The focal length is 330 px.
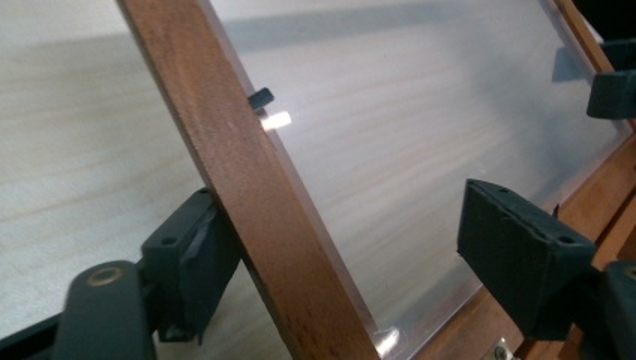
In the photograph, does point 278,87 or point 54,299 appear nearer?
point 54,299

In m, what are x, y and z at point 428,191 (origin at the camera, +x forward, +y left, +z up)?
(0.179, -0.062, -0.007)

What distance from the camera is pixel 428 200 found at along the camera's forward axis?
0.18 m

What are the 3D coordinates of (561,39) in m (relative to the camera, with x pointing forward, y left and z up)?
(0.344, -0.263, 0.150)

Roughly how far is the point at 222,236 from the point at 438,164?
0.15 meters

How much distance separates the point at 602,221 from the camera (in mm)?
193

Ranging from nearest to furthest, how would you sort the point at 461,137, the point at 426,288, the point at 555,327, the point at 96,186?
the point at 555,327
the point at 96,186
the point at 426,288
the point at 461,137

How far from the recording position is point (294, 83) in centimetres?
17.3

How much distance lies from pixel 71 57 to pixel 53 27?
16mm

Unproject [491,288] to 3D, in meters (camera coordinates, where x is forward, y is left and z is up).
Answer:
(0.086, -0.047, -0.029)

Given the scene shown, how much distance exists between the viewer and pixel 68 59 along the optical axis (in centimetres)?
13.1

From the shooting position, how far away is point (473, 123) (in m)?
0.22

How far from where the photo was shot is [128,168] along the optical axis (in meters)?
0.12

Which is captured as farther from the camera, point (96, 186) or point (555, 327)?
point (96, 186)

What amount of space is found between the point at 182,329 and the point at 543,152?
268mm

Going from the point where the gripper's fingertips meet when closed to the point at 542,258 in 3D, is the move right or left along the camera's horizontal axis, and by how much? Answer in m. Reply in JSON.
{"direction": "right", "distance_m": 0.037}

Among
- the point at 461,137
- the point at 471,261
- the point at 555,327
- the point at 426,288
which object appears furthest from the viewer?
the point at 461,137

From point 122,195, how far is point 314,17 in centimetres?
15.2

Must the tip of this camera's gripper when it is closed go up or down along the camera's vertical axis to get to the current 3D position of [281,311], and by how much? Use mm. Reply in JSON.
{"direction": "down", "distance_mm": 24}

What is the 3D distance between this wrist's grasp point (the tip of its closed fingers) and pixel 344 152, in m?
0.06

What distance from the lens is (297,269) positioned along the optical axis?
79 millimetres

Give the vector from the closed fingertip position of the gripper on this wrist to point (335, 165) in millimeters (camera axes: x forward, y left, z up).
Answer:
(49, 1, 13)

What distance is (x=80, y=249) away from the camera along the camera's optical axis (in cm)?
10.7

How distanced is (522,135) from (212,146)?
24.1 centimetres

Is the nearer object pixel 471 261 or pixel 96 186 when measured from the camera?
pixel 471 261

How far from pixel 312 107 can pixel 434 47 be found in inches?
5.03

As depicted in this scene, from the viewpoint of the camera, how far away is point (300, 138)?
160 mm
